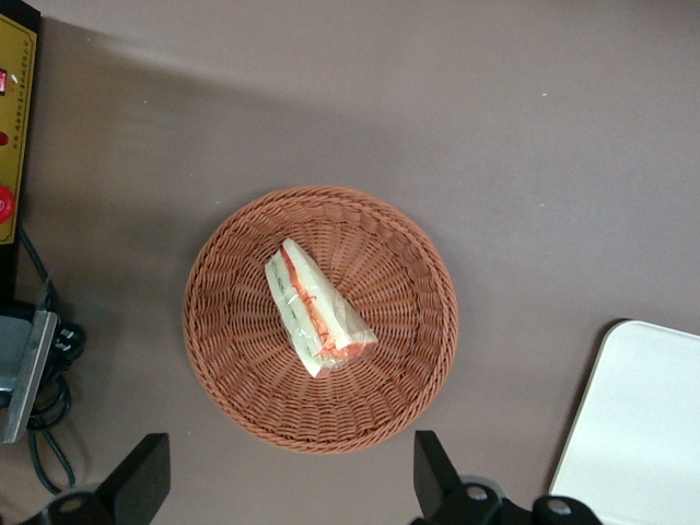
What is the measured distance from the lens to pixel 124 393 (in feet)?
1.725

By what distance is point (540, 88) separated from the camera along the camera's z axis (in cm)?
46.3

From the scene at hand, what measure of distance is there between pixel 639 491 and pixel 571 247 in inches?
12.62

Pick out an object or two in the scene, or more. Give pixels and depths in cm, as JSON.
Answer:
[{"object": "basket", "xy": [225, 327], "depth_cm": 49.4}, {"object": "sandwich", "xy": [316, 308], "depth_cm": 40.1}, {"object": "tray", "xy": [640, 428], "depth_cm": 51.3}]

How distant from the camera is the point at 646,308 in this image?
49.5 centimetres

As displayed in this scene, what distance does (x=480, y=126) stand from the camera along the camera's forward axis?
47.1cm

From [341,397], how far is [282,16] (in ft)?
1.428

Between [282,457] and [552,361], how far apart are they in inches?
13.91

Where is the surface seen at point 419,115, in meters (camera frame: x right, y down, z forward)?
(0.074, -0.170, 0.470)

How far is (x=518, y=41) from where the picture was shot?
45.8 cm

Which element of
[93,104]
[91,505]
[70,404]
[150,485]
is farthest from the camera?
[70,404]

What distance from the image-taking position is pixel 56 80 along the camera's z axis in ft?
1.555

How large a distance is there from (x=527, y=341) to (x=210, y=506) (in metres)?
0.453

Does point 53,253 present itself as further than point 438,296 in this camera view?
Yes

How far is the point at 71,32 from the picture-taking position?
0.467 meters

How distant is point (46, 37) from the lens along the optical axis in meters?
0.469

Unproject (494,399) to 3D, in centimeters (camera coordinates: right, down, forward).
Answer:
(17.3, 16.1, 51.5)

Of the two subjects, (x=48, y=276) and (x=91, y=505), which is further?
(x=48, y=276)
